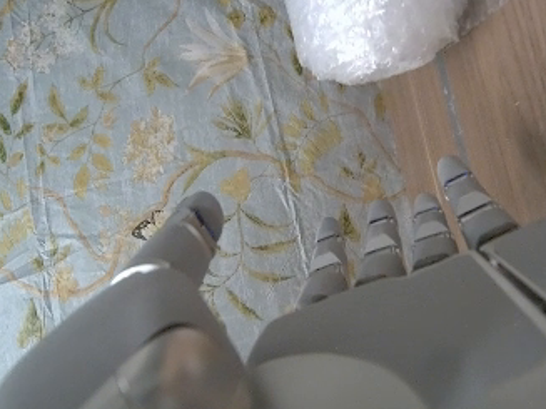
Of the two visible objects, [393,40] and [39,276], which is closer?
[393,40]

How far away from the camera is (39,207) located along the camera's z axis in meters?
0.55

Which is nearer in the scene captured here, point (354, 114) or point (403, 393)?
point (403, 393)

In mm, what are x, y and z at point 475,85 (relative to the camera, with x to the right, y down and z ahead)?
(137, -74, 233)

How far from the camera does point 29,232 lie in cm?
54.9

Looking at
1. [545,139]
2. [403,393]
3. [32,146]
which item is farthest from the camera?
[32,146]

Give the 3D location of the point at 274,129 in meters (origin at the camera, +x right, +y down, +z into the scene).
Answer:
(0.005, -0.098, 0.522)

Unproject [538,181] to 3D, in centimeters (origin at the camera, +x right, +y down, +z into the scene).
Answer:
(14.3, -1.2, 18.3)

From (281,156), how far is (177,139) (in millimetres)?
142

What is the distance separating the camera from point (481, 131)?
0.785 feet

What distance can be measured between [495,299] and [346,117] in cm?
49.2

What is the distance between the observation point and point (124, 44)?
56.1 centimetres

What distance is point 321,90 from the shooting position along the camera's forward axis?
20.88 inches

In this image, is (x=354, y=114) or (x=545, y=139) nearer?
(x=545, y=139)

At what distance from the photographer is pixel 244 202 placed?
0.51 m

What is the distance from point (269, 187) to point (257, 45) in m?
0.19

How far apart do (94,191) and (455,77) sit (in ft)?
1.53

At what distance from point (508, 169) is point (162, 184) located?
42.1 cm

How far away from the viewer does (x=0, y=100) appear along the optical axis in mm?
593

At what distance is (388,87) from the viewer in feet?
1.62

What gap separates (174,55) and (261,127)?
159 millimetres

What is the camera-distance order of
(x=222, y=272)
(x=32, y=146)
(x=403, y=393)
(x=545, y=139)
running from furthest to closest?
(x=32, y=146) > (x=222, y=272) > (x=545, y=139) > (x=403, y=393)

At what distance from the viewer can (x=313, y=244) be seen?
50.8 centimetres
